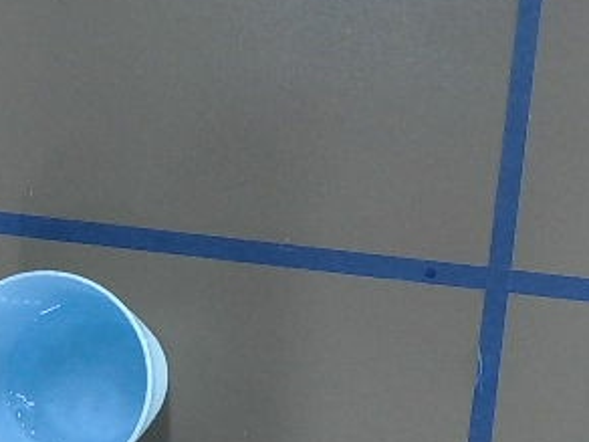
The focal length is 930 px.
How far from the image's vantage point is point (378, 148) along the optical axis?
1.361 ft

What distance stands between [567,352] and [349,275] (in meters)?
0.100

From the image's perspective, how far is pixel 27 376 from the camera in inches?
15.65

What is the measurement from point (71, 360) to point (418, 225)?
163 millimetres

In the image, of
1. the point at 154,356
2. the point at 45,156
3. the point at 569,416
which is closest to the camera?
the point at 154,356

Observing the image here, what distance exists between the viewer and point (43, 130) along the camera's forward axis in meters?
0.424

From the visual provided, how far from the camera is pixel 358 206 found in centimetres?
41.2

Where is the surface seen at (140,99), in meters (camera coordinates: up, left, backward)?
(0.054, 0.069, -0.423)

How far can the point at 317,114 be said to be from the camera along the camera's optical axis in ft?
1.372

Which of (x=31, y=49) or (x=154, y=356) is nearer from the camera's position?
(x=154, y=356)

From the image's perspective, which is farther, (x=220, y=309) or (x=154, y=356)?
(x=220, y=309)

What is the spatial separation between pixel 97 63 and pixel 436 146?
0.156 m

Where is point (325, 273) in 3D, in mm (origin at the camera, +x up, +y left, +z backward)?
(-23, -14, -409)

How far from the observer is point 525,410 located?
0.397 meters

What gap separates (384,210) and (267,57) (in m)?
0.087

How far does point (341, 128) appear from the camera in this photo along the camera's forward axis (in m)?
0.417

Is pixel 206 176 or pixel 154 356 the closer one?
pixel 154 356

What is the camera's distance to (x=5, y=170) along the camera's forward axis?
422 millimetres

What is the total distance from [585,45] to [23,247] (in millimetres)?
266

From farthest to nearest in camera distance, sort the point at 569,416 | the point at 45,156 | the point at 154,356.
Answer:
the point at 45,156 → the point at 569,416 → the point at 154,356

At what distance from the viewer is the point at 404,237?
0.409m

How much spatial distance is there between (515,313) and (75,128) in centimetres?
21.2

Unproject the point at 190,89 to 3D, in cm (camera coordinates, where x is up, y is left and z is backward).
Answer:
(5.8, 4.6, -42.3)
